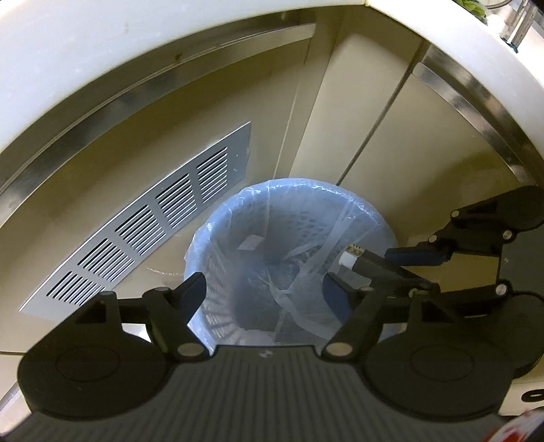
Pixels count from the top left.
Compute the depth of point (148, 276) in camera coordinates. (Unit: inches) Its depth is about 9.6 inches.
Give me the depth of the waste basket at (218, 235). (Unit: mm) Looks like 270 millimeters.
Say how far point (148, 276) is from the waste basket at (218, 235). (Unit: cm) Around 8.9 centimeters.
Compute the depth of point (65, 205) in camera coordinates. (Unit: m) Looks like 0.105 meters.
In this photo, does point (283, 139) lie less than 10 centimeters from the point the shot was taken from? No
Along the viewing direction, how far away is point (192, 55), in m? It's roughly 0.105 meters from the lens.
